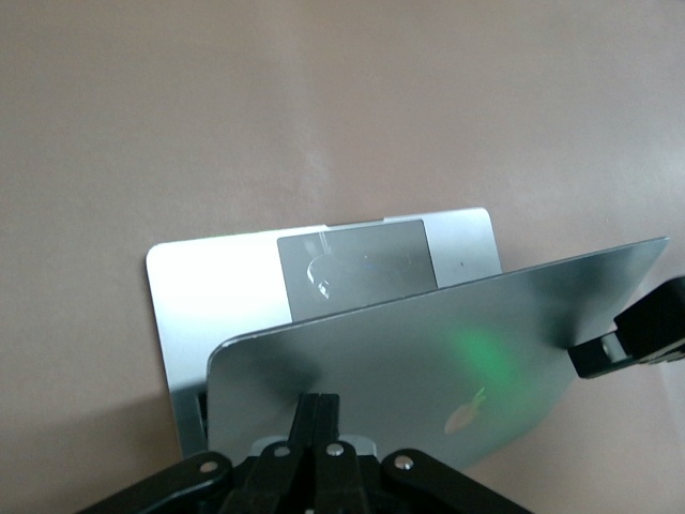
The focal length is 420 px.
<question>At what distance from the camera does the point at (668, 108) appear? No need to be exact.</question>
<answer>26 inches</answer>
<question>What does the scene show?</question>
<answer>A silver laptop sits partly open on a plain brownish surface, seen from behind its screen. A black gripper reaches in from the bottom edge, and another black device is at the right edge of the screen. A green glow shows on the back of the screen.</answer>
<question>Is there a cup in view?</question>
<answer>No, there isn't one.</answer>
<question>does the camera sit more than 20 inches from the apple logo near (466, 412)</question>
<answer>no</answer>
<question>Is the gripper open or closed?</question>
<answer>It's hard to tell from this view whether the gripper is open or closed.</answer>
